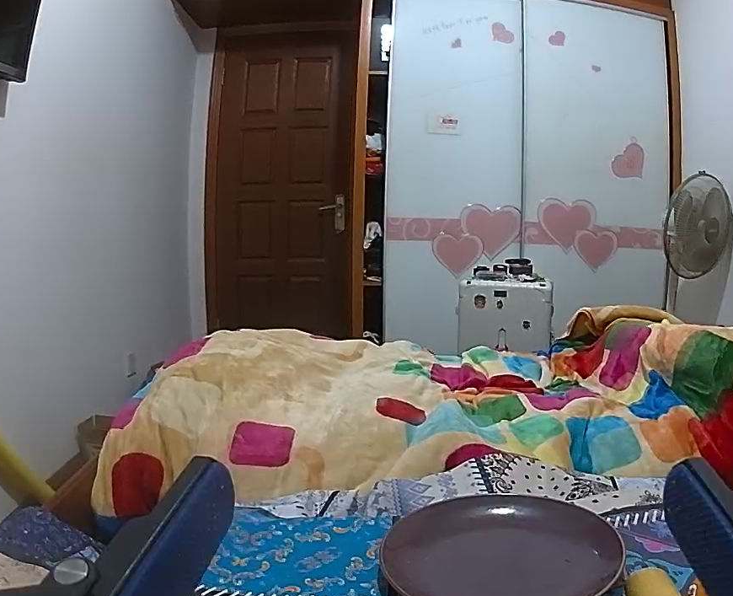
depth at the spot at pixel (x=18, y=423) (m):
1.26
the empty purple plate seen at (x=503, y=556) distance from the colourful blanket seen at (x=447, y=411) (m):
0.39
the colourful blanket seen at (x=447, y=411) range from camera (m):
0.76
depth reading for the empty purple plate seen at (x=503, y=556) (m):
0.38
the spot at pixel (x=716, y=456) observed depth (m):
0.62
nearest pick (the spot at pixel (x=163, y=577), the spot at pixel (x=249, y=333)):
spot at pixel (x=163, y=577)
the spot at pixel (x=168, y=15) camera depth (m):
2.22
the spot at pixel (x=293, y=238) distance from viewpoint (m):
2.84
